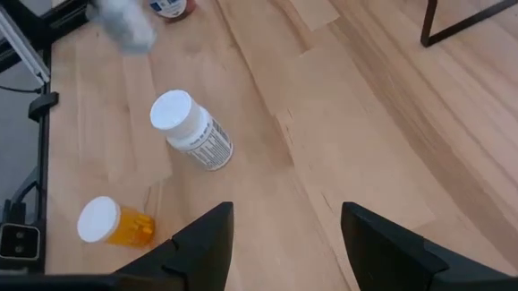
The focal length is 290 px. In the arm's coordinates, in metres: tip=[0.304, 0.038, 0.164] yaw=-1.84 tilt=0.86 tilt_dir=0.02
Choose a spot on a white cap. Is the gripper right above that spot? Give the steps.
White cap: at (99, 218)
Spot straight below the gripper: (338, 266)
Error right in the image ≈ -0.213 m
Error up in the image ≈ 0.041 m
Image right, in the arm's axes = (cos(yaw), sin(yaw)) = (cos(-1.84), sin(-1.84)) = (-0.266, -0.964)
Image up, in the arm's axes = (-sin(yaw), cos(yaw)) = (0.964, -0.266)
Move = error right × image right + error up × image up = -0.213 × (-0.266, -0.964) + 0.041 × (0.964, -0.266) = (0.096, 0.194) m
Target = tip + move = (0.304, 0.038) + (0.096, 0.194) = (0.400, 0.232) m
Length of the move = √(0.096² + 0.194²) = 0.216 m
Lined up (within 0.02 m)? 0.216 ≥ 0.02, so no
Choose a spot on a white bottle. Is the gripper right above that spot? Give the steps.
White bottle: at (182, 120)
Spot straight below the gripper: (338, 266)
Error right in the image ≈ -0.114 m
Error up in the image ≈ 0.116 m
Image right, in the arm's axes = (cos(yaw), sin(yaw)) = (cos(-1.84), sin(-1.84)) = (-0.266, -0.964)
Image up, in the arm's axes = (-sin(yaw), cos(yaw)) = (0.964, -0.266)
Move = error right × image right + error up × image up = -0.114 × (-0.266, -0.964) + 0.116 × (0.964, -0.266) = (0.142, 0.079) m
Target = tip + move = (0.304, 0.038) + (0.142, 0.079) = (0.446, 0.117) m
Length of the move = √(0.142² + 0.079²) = 0.162 m
Lined up (within 0.02 m)? 0.162 ≥ 0.02, so no
